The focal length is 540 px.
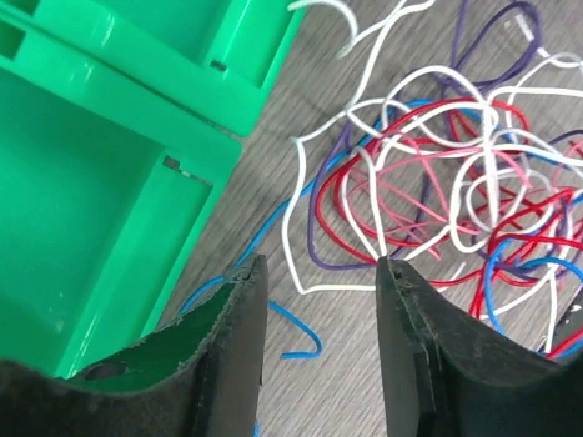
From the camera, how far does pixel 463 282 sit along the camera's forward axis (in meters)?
0.228

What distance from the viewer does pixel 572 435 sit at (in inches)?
1.56

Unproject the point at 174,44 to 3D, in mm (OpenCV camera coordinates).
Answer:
(-40, -60, 189)

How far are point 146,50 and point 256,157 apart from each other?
8.4 cm

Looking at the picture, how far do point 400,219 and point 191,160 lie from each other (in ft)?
0.324

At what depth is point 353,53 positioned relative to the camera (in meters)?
0.206

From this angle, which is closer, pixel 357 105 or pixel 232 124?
pixel 232 124

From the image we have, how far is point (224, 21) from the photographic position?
151 mm

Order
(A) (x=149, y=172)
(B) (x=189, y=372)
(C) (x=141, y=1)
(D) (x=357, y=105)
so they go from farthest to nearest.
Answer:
1. (D) (x=357, y=105)
2. (C) (x=141, y=1)
3. (A) (x=149, y=172)
4. (B) (x=189, y=372)

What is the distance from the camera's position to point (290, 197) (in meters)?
0.209

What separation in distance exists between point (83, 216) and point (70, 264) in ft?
0.056

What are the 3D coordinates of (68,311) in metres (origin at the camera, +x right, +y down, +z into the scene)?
(-0.077, 0.032, 0.196)

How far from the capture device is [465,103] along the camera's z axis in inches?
7.83

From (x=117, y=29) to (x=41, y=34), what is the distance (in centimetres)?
1.5

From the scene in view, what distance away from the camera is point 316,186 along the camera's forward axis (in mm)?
208

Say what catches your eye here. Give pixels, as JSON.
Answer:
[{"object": "blue wire", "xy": [316, 341]}]

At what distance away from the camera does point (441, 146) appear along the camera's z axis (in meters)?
0.218
